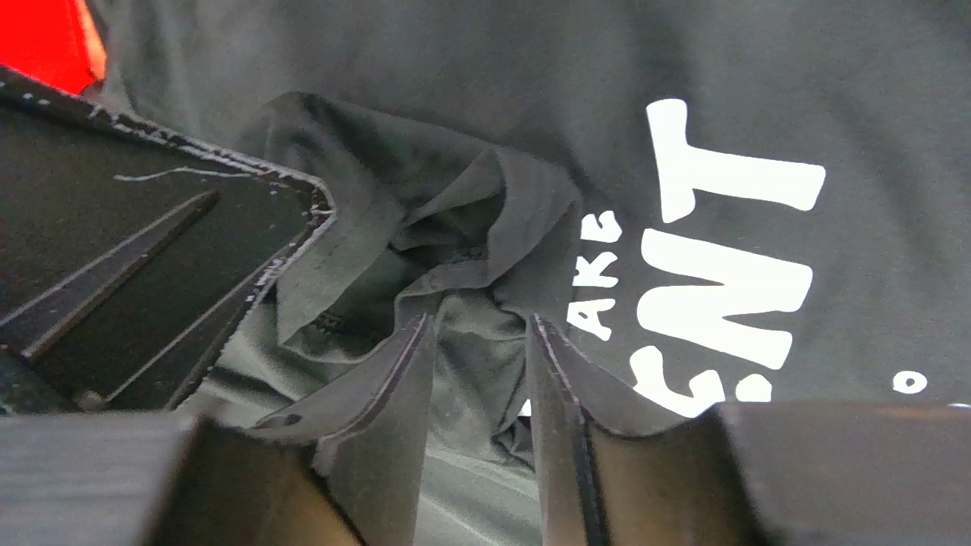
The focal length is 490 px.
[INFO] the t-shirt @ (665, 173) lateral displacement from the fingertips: Right: 2 inches
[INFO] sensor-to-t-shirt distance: 6 inches
